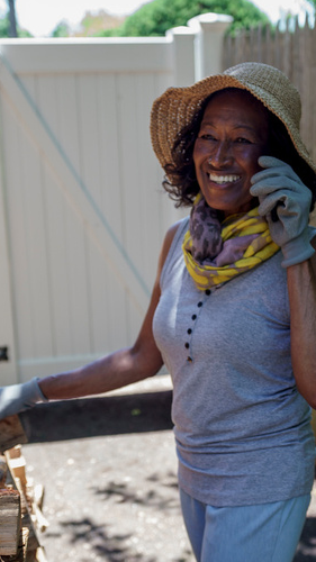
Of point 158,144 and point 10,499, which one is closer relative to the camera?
point 10,499

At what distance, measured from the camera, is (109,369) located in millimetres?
2237

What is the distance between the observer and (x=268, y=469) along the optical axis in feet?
5.62

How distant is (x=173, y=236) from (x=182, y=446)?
67cm

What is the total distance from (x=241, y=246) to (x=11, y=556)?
93cm

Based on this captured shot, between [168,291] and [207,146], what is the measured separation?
43 centimetres

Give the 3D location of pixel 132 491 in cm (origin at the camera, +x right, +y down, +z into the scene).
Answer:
(-15, 126, 407)

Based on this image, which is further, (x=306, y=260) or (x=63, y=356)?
(x=63, y=356)

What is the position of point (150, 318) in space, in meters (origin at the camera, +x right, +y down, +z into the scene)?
(-0.03, 0.12, 2.25)

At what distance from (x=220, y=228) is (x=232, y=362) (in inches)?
15.8

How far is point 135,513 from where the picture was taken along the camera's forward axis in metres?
3.81

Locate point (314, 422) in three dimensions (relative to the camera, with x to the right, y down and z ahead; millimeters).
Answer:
(1007, 909, 4379)

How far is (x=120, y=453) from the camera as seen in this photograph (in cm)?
463

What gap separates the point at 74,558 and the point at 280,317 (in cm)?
221

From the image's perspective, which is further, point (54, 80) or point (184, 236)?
point (54, 80)

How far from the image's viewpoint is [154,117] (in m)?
2.23

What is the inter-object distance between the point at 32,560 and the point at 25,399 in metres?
0.52

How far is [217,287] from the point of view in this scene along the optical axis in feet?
6.01

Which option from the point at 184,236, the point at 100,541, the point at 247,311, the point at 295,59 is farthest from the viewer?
the point at 295,59

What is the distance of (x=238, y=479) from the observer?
1.72 meters

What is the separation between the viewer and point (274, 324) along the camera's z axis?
5.76 ft

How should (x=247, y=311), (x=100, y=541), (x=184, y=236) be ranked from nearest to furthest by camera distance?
(x=247, y=311) → (x=184, y=236) → (x=100, y=541)

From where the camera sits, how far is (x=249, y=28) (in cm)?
491
